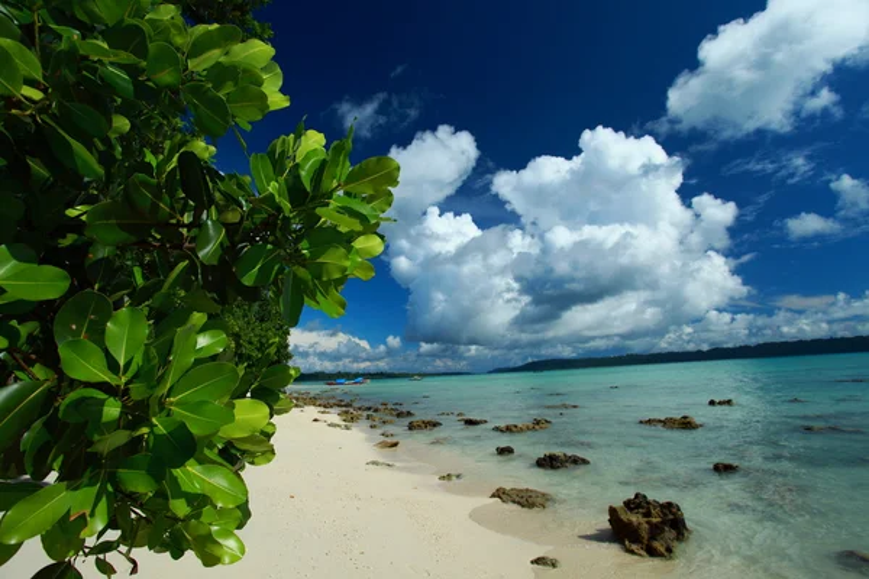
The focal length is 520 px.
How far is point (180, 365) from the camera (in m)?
0.95
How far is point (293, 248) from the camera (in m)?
1.04
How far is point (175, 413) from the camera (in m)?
0.94
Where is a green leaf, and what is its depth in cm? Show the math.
Position in the image: (206, 384)
Opposite edges: (170, 395), (238, 372)
Size in the image = sqrt((238 - 170)^2 + (395 - 372)^2) = 72 px
True size ≈ 13.2 cm
Distance from the camera = focal length * true size / size in the image = 520 * 13.2 / 72 = 95.3 cm
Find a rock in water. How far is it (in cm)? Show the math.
Position in the image: (648, 526)
Opposite edges: (610, 516), (687, 536)
Size in the image = sqrt((687 - 610)^2 + (536 - 516)^2) = 80 px
True size ≈ 56.8 cm
Distance from the camera = focal length * true size / size in the image = 520 * 56.8 / 80 = 369.2 cm
